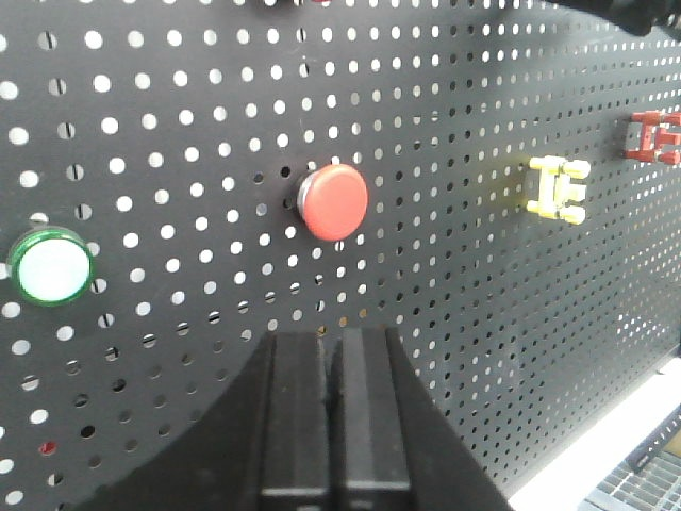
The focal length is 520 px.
Check: pixel (227,441) nearer than 1 inch to camera? Answer yes or no. -> no
Which of these is closer to the viewer: pixel (137,188) or pixel (443,226)? Reply in plain English. -> Pretty sure it's pixel (137,188).
Taking pixel (360,466) as the reference, how far behind it is pixel (231,192) in depth? Reply in plain English. -> 7 inches more distance.
How far is pixel (167,266) from where the picture was taken? Reply in plain English. -> Depth: 9 inches.
Report the depth value at pixel (361,318). Reply in plain English. -> Somewhere near 13 inches.
what's the real distance pixel (137,188) to pixel (361,318)
Reply in plain English. -> Somewhere around 6 inches.
Pixel (360,466) is how far from pixel (443,226)? Reply in plain English. -> Around 11 inches.
